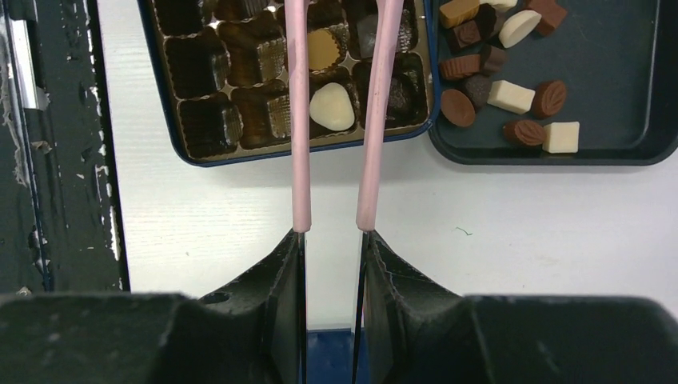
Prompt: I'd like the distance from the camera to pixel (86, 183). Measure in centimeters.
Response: 29.2 cm

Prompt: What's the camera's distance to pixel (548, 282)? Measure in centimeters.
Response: 33.9 cm

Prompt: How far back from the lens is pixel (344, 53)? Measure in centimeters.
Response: 24.3 cm

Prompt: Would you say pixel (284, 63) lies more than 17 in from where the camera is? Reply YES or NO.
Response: NO

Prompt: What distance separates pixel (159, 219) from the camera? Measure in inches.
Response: 11.8 in

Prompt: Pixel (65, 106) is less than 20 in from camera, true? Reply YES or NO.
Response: YES

